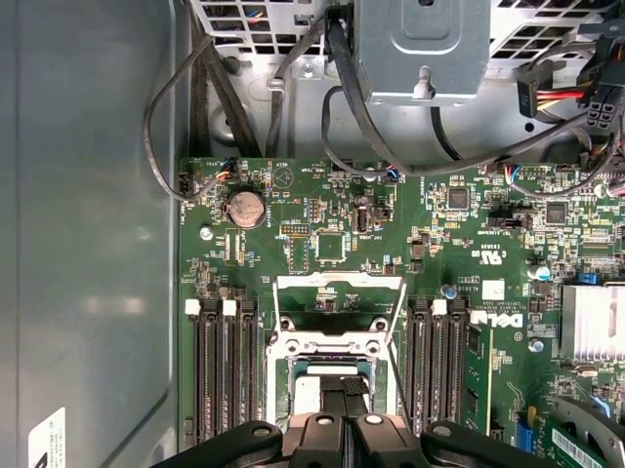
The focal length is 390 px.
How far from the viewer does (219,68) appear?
8.87 inches

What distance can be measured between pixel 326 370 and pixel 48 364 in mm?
140

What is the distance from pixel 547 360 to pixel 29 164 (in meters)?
0.266

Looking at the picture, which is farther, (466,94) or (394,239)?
(394,239)

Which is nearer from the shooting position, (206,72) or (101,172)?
(101,172)

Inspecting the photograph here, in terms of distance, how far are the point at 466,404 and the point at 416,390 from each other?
0.028m

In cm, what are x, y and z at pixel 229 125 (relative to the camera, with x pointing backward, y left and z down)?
(-23.7, 5.1, -7.0)

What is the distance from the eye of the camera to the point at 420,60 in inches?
5.55

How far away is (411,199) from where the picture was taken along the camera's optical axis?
22.4 cm

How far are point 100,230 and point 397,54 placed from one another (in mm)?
130

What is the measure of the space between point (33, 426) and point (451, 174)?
218 mm

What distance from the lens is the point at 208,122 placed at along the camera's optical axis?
0.239 metres

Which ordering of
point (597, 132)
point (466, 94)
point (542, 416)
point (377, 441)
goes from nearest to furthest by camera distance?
point (377, 441), point (466, 94), point (542, 416), point (597, 132)

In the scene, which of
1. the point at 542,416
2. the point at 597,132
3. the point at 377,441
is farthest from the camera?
the point at 597,132

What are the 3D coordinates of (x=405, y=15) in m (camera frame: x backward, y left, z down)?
(-0.140, -0.034, -0.082)

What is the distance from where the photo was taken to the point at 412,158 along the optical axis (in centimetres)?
23.7

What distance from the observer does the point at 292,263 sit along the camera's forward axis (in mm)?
225

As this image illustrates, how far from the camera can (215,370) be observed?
0.735 feet

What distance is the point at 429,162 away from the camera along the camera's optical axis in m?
0.236

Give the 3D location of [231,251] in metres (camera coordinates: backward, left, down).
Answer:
(-0.225, 0.047, 0.007)

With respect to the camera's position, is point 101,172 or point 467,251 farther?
point 467,251

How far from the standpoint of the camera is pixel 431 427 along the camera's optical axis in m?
0.102

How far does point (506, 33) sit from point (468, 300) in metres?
0.146
